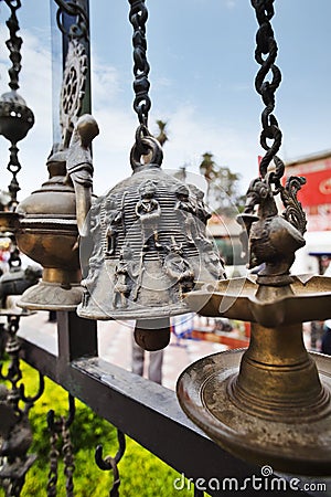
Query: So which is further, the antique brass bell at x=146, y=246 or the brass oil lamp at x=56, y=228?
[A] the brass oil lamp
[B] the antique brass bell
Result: A
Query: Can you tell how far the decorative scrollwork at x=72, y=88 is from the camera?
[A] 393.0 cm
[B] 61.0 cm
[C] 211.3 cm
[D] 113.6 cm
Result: B
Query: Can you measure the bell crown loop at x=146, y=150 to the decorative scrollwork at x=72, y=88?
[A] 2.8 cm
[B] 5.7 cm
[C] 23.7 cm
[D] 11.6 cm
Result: C
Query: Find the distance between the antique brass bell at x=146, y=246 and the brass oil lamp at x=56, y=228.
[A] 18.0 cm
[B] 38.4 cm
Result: A
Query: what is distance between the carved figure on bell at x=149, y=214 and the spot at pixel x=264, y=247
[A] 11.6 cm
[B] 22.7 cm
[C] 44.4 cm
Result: A
